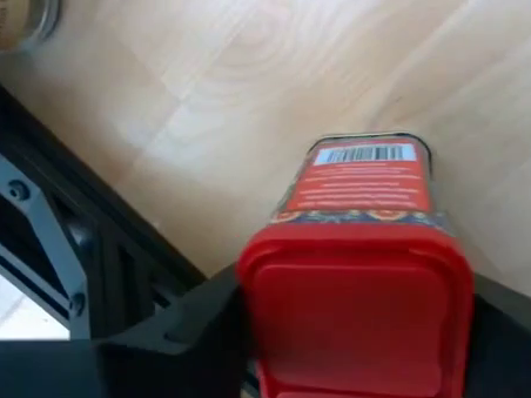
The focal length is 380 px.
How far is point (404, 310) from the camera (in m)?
0.074
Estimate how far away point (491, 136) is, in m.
0.135
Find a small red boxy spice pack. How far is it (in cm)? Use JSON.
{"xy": [357, 278], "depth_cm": 7.3}
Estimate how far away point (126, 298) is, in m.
0.157
